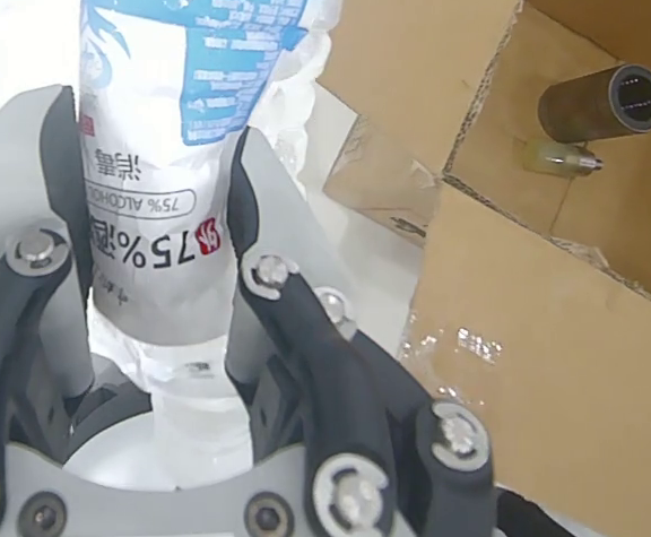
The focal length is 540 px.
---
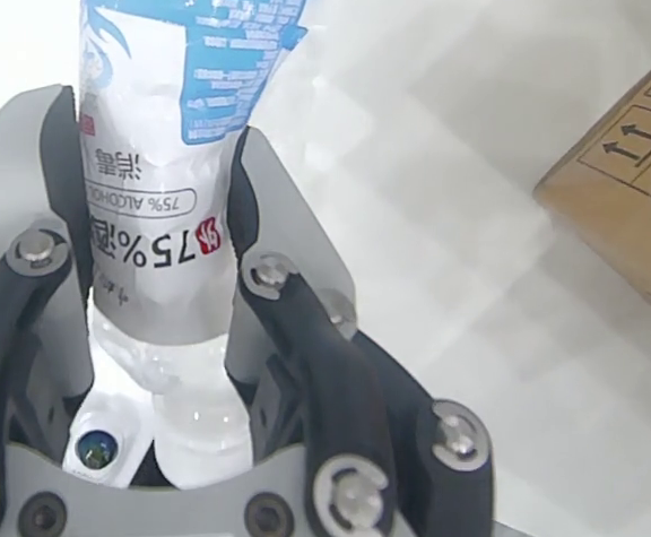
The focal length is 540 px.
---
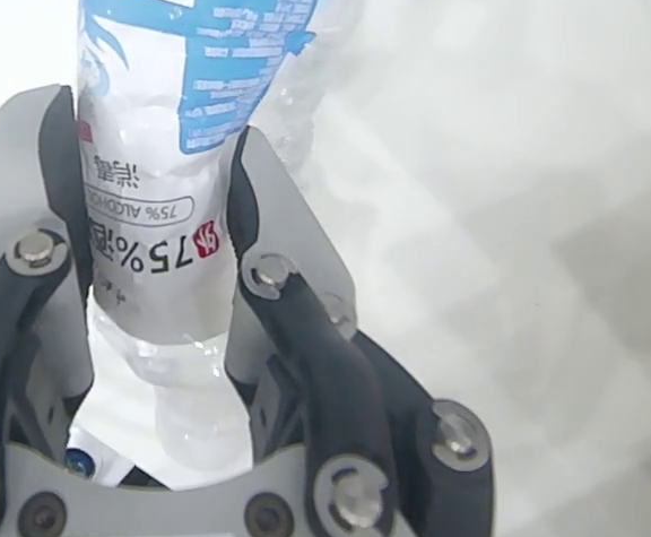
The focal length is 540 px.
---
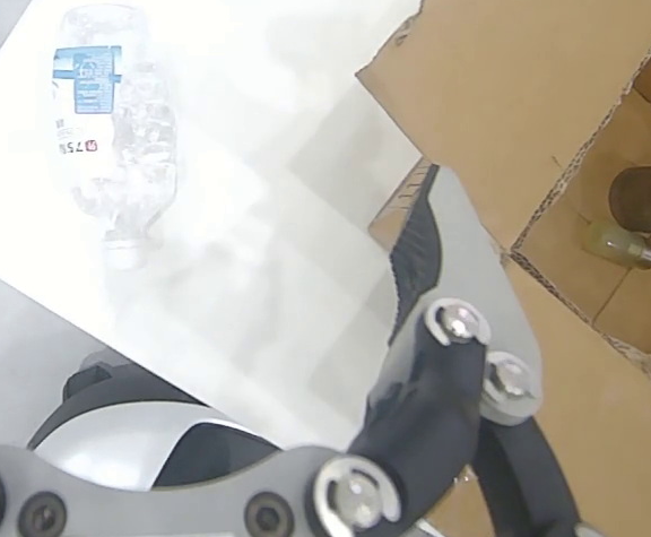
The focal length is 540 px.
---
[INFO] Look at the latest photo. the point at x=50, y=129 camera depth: 352 millimetres
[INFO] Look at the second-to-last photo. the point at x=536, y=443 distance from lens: 250 millimetres
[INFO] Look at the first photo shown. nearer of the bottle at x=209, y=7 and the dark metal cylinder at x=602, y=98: The bottle
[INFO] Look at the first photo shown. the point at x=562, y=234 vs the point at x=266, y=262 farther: The point at x=562, y=234
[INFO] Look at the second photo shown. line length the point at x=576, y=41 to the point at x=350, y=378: 224 millimetres
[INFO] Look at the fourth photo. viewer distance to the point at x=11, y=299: 934 millimetres
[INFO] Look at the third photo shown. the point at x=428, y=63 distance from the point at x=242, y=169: 88 millimetres
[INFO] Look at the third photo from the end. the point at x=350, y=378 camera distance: 82 millimetres
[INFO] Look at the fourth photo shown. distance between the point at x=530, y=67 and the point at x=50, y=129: 302 millimetres
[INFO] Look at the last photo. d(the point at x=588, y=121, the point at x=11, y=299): 962 millimetres
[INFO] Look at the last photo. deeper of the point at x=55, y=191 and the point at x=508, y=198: The point at x=55, y=191
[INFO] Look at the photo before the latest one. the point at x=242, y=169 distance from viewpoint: 107 millimetres
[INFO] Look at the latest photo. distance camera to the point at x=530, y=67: 250 millimetres
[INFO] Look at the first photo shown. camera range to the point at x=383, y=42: 242 millimetres
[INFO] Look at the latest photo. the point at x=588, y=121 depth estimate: 282 millimetres
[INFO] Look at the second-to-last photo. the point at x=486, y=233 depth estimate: 200 millimetres
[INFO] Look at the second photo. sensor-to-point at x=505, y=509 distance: 376 millimetres
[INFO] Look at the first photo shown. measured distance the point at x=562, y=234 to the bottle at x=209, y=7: 469 millimetres
